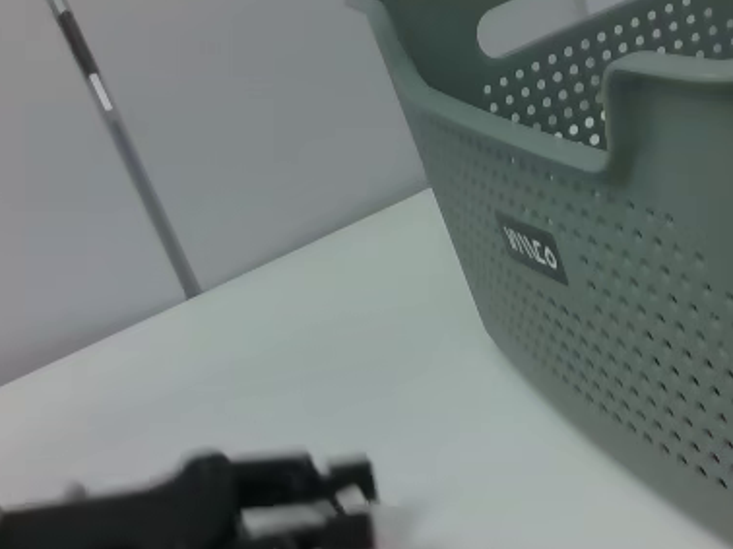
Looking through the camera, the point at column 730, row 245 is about 32.5 cm away.
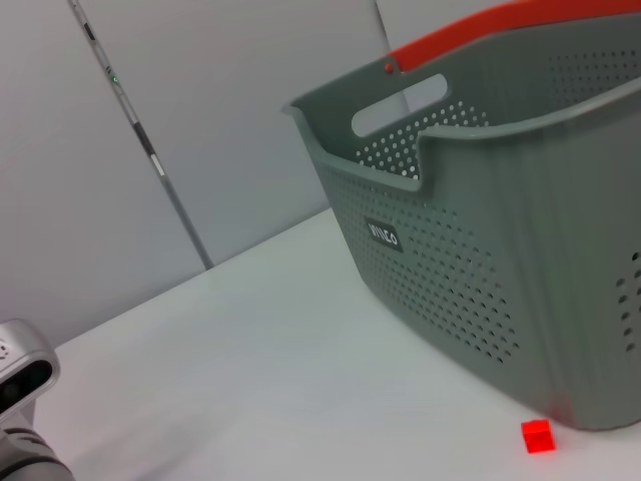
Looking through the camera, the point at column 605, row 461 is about 34.1 cm away.
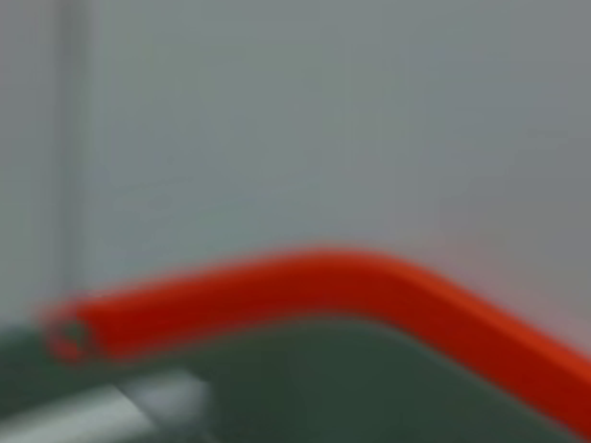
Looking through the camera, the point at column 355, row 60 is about 46.4 cm away.
